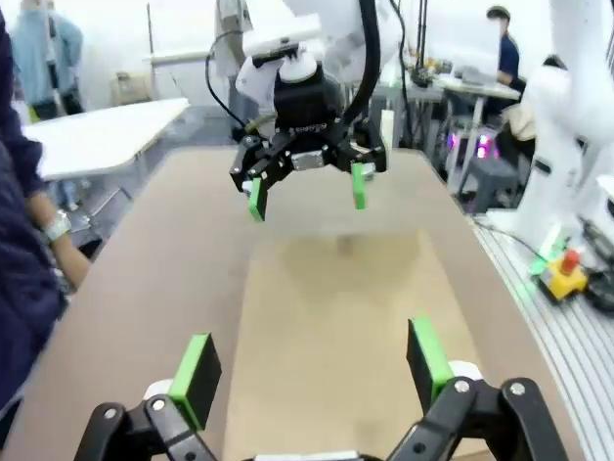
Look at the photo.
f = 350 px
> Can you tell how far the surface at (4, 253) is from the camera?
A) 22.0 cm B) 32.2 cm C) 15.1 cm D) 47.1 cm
B
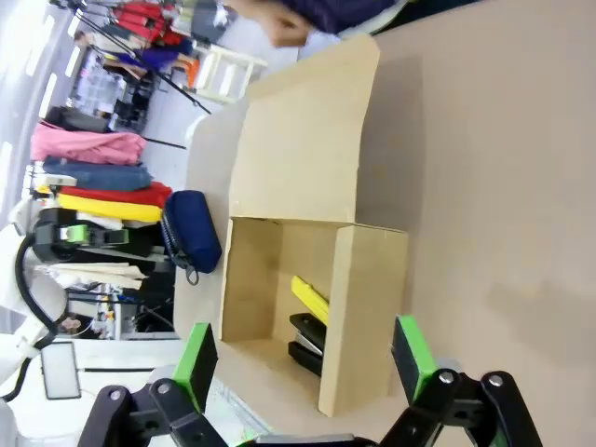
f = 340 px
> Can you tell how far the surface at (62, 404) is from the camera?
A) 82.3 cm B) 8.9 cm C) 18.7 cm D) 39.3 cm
A
